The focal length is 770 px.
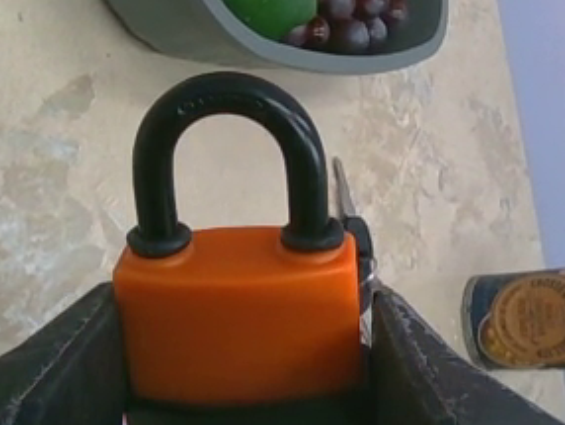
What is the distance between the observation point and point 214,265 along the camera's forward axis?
0.431ft

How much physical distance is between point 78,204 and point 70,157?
0.018 m

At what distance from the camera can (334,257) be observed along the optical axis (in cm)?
13.0

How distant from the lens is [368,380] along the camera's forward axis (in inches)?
5.28

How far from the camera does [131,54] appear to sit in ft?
1.080

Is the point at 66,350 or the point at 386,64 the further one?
the point at 386,64

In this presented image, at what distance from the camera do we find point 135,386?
0.443 feet

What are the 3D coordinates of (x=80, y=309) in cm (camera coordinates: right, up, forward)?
(-3.4, -1.6, 13.2)

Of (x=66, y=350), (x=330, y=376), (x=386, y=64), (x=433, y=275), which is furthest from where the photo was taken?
(x=433, y=275)

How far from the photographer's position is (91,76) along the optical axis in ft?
1.017

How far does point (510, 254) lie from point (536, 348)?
0.148m

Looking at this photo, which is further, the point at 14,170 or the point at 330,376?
the point at 14,170

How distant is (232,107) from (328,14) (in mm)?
292

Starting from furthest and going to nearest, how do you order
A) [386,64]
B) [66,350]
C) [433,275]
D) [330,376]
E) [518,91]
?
[518,91], [433,275], [386,64], [330,376], [66,350]

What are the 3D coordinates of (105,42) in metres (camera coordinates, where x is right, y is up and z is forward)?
(-0.073, 0.071, 0.318)

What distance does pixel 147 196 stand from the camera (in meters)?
0.131

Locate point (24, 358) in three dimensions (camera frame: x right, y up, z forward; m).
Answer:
(-0.035, -0.020, 0.107)

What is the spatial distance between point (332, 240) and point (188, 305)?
2.6 centimetres

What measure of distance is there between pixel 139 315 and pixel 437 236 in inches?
17.43

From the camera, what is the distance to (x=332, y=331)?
0.425 ft

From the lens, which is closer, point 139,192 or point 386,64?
point 139,192

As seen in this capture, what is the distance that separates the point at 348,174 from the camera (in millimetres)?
463

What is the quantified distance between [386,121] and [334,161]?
7.9cm
